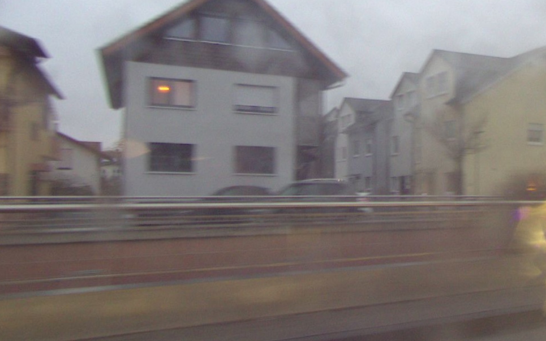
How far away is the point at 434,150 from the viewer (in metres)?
31.9

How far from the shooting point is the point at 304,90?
2659 centimetres

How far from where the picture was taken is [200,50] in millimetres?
25551

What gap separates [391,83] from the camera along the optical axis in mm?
39407

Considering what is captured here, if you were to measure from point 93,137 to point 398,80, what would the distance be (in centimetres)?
3526

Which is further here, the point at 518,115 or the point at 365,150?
the point at 365,150

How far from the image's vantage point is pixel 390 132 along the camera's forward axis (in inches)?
1587

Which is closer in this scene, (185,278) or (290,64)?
(185,278)

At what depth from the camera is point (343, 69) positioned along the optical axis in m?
26.5

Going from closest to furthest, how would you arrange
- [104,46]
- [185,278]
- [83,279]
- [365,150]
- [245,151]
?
[83,279]
[185,278]
[104,46]
[245,151]
[365,150]

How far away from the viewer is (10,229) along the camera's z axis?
474 centimetres

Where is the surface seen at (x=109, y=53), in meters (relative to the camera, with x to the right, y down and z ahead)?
(-6.88, -4.84, 25.43)

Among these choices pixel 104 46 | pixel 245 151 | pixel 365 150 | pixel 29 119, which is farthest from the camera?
pixel 365 150

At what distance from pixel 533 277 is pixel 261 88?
20681 millimetres

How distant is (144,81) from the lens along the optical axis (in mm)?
24959

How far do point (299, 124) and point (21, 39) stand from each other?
45.1 feet

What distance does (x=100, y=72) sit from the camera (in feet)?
97.0

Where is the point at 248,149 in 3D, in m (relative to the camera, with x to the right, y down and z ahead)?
(-1.04, -0.93, 26.21)

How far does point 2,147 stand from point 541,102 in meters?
27.2

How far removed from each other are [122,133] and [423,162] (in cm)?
1752

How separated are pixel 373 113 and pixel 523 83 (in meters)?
12.7

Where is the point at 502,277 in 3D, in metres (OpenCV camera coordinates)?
(2.75, 1.24, 6.37)

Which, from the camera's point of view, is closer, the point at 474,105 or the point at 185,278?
the point at 185,278
